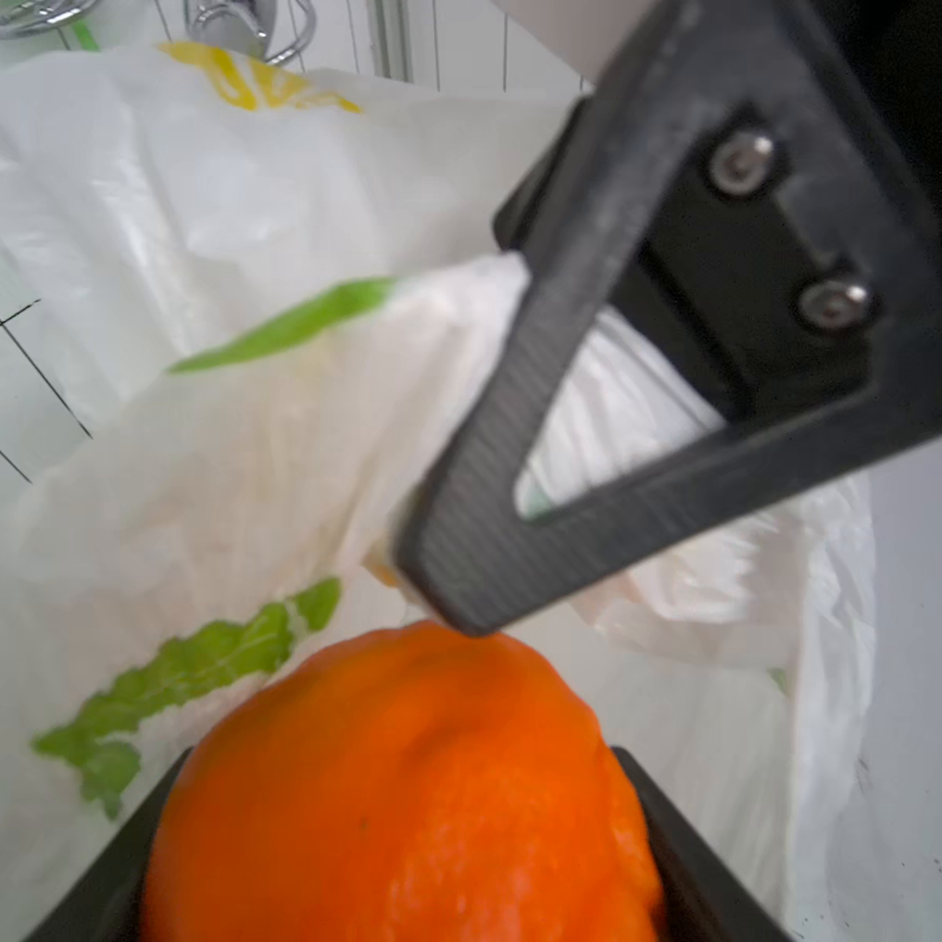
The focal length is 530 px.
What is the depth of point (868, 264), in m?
0.062
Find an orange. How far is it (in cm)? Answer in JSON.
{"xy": [409, 796], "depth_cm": 6.0}
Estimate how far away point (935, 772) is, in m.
0.270
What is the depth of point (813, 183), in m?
0.060
